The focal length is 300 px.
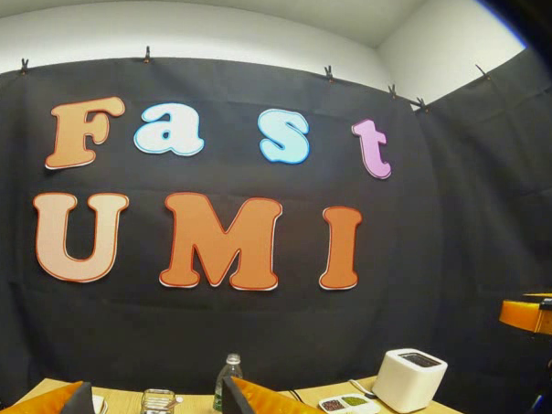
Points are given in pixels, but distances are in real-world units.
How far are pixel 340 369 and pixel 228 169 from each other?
0.881 meters

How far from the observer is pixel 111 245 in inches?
29.28

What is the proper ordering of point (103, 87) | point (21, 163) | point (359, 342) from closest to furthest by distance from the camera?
point (21, 163)
point (103, 87)
point (359, 342)

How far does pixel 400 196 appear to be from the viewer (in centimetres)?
108.5

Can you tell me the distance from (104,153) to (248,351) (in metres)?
0.843

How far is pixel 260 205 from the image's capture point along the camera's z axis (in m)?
0.892

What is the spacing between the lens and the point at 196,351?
771 mm

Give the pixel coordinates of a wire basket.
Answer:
(158,411)

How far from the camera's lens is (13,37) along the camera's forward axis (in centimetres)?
70.5

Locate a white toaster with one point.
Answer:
(411,378)

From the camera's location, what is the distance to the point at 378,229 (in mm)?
1027

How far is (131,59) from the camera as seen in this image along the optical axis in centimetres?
86.9

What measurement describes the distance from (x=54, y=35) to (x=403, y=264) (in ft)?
5.720

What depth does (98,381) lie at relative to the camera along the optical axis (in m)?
0.648

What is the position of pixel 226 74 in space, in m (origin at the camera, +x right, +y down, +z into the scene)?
(-0.130, -0.539, 0.952)

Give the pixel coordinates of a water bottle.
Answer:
(228,370)

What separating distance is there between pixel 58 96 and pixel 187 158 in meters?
0.544

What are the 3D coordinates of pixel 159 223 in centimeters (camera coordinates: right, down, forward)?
(-33.7, 5.3, 79.9)

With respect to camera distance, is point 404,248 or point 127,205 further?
point 404,248

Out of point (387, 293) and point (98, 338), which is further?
point (387, 293)
